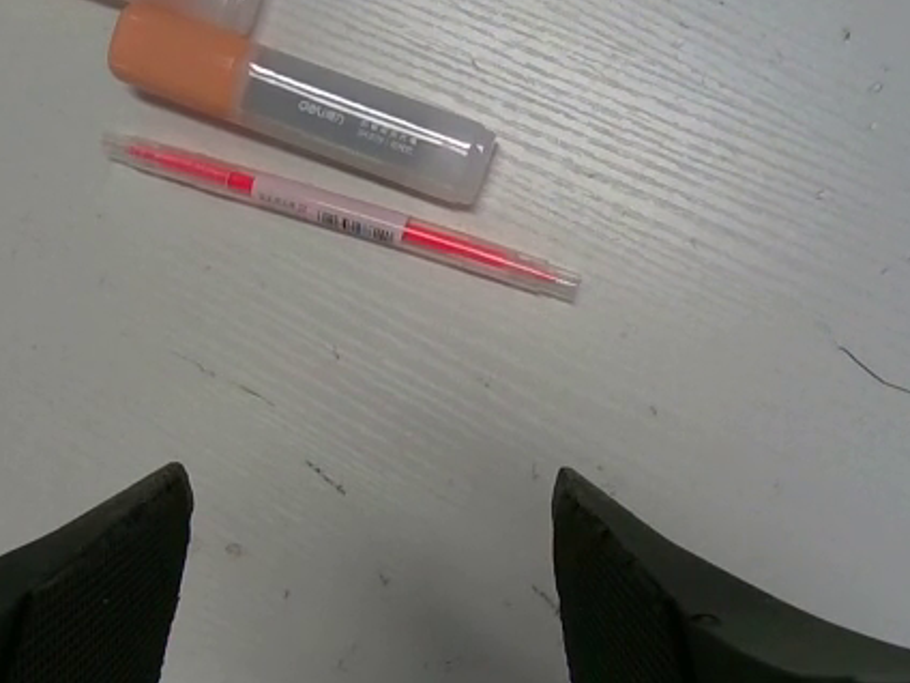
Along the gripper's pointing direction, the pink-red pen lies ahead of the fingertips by 121 mm.
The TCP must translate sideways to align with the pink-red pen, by 30 mm left.
